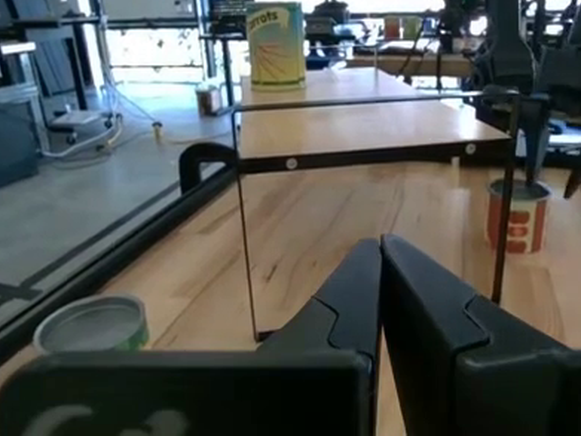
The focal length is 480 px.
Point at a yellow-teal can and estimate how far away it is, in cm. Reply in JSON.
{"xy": [274, 18], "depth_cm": 52.5}
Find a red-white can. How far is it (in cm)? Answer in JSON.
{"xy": [531, 195], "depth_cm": 47.5}
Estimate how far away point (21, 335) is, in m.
0.371
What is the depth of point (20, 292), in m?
1.959
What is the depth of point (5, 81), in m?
3.369
